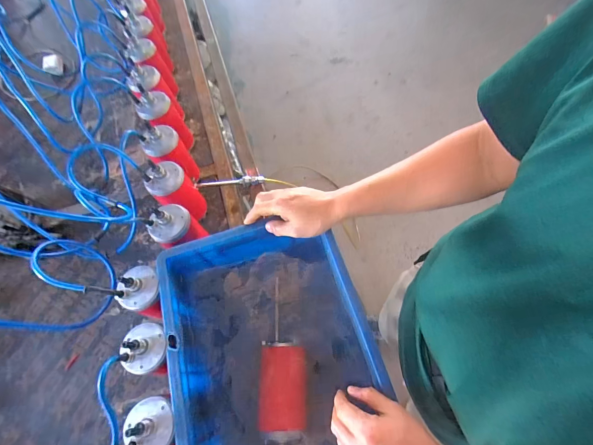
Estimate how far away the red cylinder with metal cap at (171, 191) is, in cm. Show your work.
Edge pixels: (149, 166), (204, 217)
Real span: about 16.0 cm
Apparent span = sqrt((204 - 149)^2 + (217 - 166)^2) = 75 px
Focal length: about 310 px
Distance = focal length * real span / apparent span = 310 * 16.0 / 75 = 66.1 cm
